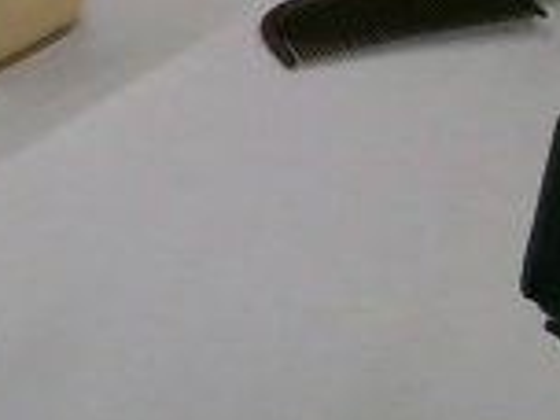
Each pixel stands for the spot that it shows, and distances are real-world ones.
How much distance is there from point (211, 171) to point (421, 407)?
0.338 feet

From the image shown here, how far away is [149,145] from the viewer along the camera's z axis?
28.3 centimetres

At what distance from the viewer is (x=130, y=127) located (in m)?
0.290

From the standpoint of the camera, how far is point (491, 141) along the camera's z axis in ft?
0.970

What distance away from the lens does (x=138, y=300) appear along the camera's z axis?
0.226 metres

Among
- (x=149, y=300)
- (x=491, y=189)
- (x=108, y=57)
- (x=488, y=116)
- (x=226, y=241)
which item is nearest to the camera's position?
(x=149, y=300)

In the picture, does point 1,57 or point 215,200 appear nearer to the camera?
point 215,200

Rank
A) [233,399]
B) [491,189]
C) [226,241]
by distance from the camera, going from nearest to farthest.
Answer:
[233,399] → [226,241] → [491,189]

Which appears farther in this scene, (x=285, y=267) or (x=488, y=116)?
(x=488, y=116)

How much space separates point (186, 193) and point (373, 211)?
0.192ft

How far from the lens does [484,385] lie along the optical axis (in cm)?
21.7

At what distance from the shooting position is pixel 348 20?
1.157ft

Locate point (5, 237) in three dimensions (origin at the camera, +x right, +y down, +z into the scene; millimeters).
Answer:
(-85, 9, 242)

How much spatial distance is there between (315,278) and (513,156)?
0.092 meters

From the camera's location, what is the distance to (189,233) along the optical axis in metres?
0.249

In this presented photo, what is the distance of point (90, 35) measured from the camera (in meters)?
0.342

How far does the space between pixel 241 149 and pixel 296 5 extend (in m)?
0.106

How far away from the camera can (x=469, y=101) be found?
31.4 cm

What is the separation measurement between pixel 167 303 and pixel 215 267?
0.020 meters

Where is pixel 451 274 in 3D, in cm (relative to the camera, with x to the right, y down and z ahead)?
(4.6, 1.7, 24.5)

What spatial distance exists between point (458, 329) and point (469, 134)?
0.092 meters

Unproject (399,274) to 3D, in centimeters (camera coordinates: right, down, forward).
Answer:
(3.2, 1.8, 24.3)
